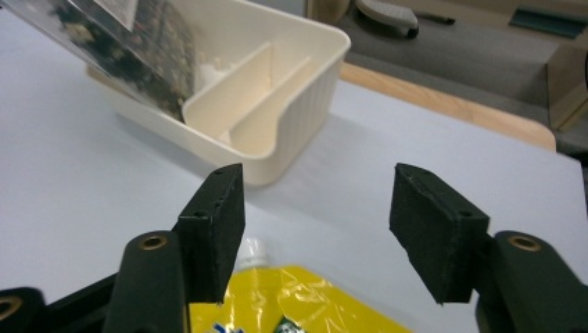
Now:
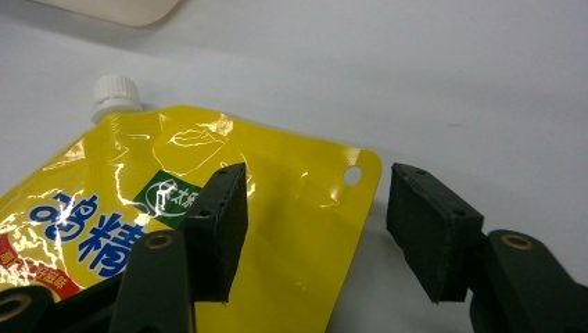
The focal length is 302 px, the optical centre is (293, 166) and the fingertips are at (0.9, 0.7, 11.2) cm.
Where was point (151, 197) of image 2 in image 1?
out of view
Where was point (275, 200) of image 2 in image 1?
out of view
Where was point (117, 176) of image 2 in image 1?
[258, 319]
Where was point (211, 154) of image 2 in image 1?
[318, 310]
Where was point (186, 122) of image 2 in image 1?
[301, 281]
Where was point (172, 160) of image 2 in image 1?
[292, 310]
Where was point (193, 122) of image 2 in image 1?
[305, 282]
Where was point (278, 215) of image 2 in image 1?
out of view
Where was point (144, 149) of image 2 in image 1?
[273, 298]
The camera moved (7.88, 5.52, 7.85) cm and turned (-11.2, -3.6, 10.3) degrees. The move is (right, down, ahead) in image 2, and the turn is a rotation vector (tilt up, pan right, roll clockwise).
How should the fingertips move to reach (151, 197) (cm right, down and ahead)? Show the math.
In image 1: out of view, so can't triangulate
Depth by eye ~ 12.4 cm
Right of the camera = (x - centre x) * depth / focal length = (151 - 293) * 12.4 / 302 = -5.8 cm
Down from the camera = (y - centre y) * depth / focal length = (197 - 166) * 12.4 / 302 = 1.3 cm
Offset = (right, down, depth) - fingertips = (-5.8, 1.3, 12.4) - (0.9, 0.7, 11.2) = (-6.7, 0.6, 1.2) cm
If I closed now, would that point be between the fingertips? no
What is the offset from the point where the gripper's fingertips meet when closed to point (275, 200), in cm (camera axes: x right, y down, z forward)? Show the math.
In image 1: out of view, so can't triangulate
Depth by eye ~ 11.8 cm
Right of the camera = (x - centre x) * depth / focal length = (275 - 293) * 11.8 / 302 = -0.7 cm
Down from the camera = (y - centre y) * depth / focal length = (200 - 166) * 11.8 / 302 = 1.3 cm
Offset = (right, down, depth) - fingertips = (-0.7, 1.3, 11.8) - (0.9, 0.7, 11.2) = (-1.6, 0.6, 0.6) cm
If I closed now, would that point be between the fingertips? yes
